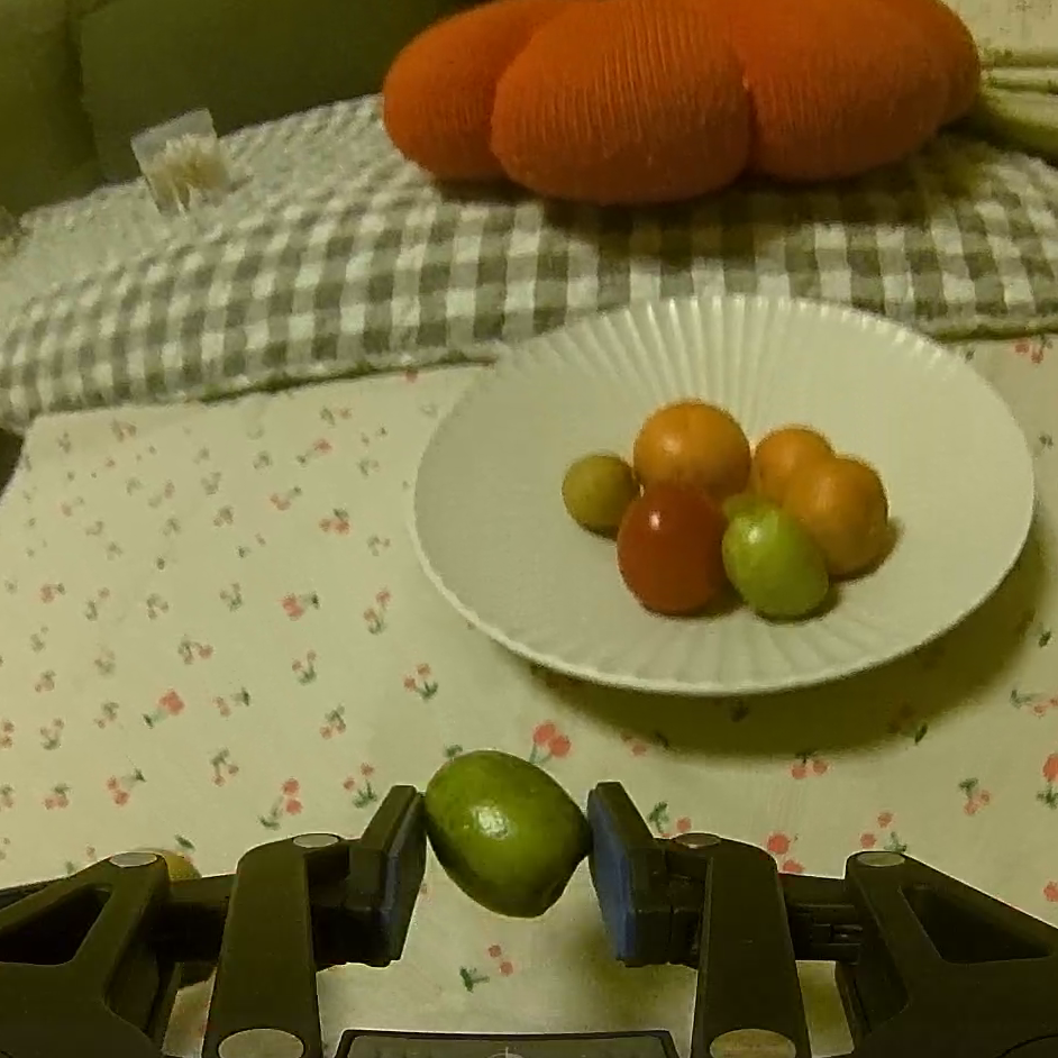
[request] What gripper opening do I need for the green lime-like fruit (centimeters)?
[reply] 3.0 centimeters.
[request] How far off is the white ribbed plate near (733, 356) from the green lime-like fruit near (505, 830) (centimeters)?
[reply] 26.3 centimeters.
